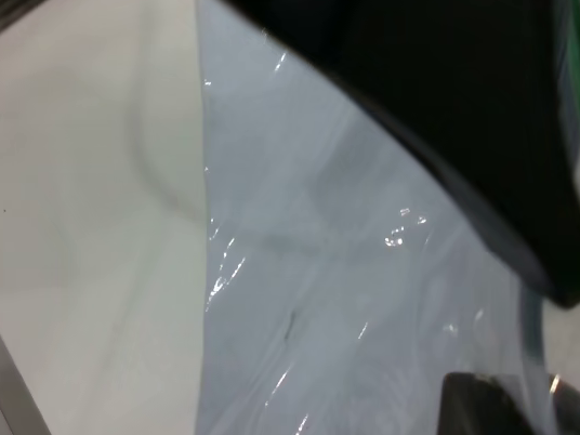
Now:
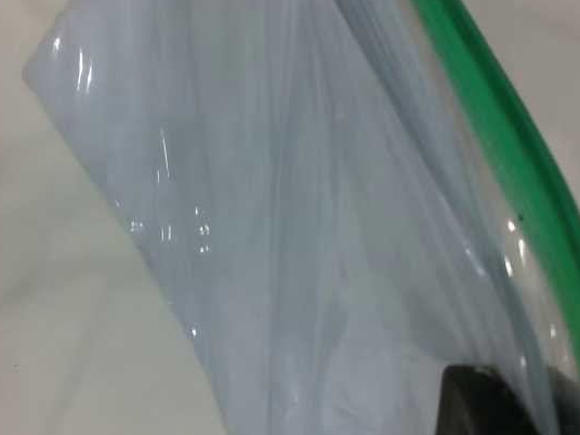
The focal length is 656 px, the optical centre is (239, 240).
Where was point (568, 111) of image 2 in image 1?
out of view
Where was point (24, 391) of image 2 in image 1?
[132, 368]
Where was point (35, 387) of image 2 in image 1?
[144, 366]
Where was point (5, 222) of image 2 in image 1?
[120, 185]
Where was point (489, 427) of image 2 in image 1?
on the gripper
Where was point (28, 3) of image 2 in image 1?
out of view
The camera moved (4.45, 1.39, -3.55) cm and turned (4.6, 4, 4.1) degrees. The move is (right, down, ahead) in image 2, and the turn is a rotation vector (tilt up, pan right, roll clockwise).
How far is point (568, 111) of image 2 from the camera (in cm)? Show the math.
Same point in image 1: out of view, so can't triangulate
Estimated depth ≈ 28.8 cm
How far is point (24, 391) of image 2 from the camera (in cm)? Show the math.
Same point in image 1: (132, 368)
Lens distortion: small
With the camera's turn undone = (132, 368) rotated by (-4.6, -4, -4.1) degrees = (93, 435)
Disparity in x = 93 - 24 = 69 px
Pixels from centre = 93 - 239 = -146 px
Depth = (focal length * move right - pixels from centre * move ahead) / disparity = (656 * 4.45 - (-146) * (-3.55)) / 69 = (2919.2 - 518.3) / 69 = 2400.9 / 69 = 34.8 cm
